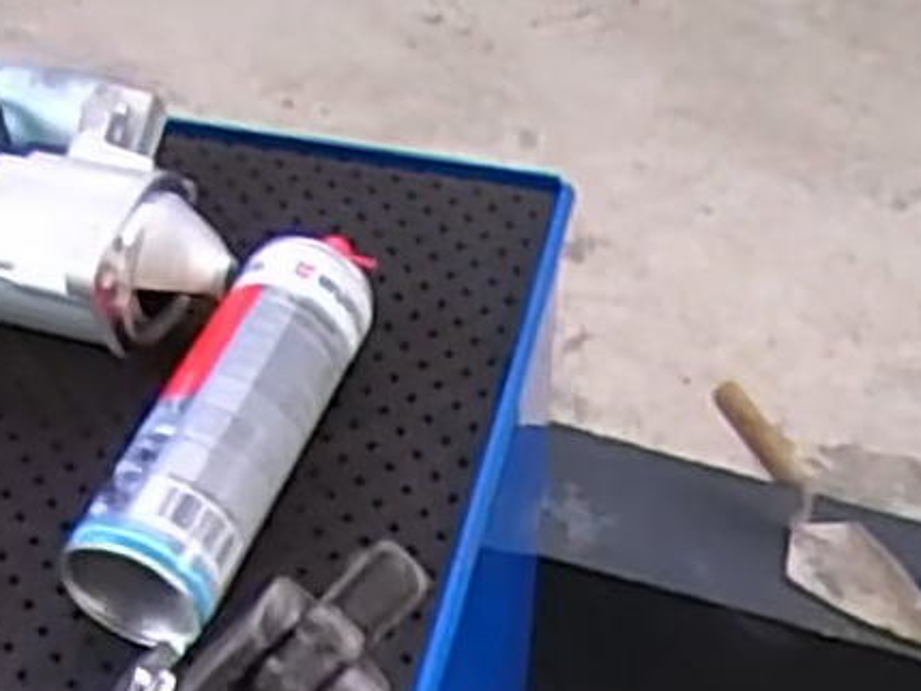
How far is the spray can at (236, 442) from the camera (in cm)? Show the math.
Opposite edges: (329, 236), (111, 632)
Actual size ~ 19.9 cm
Apparent size = sqrt((329 - 111)**2 + (632 - 236)**2) = 452 px
Focal length ~ 1570 px
Distance = focal length * actual size / apparent size = 1570 * 19.9 / 452 = 69.1 cm
